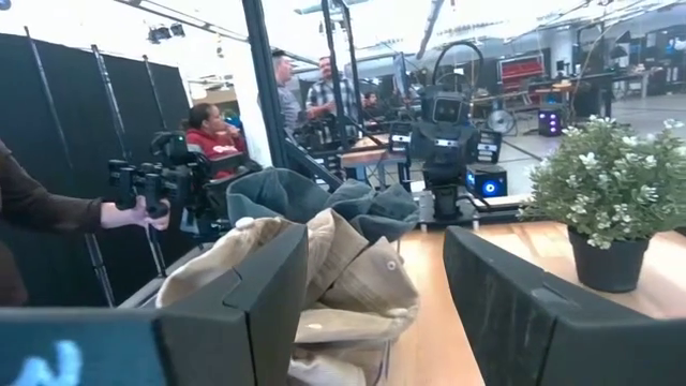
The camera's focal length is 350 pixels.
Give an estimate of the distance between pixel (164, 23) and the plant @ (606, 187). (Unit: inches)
Approx. 156.2 inches.
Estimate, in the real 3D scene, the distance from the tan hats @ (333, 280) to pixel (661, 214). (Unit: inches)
Approx. 14.1 inches.
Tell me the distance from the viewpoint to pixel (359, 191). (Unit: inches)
Approx. 18.8 inches.
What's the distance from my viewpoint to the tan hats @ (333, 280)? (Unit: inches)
Approx. 13.2 inches.
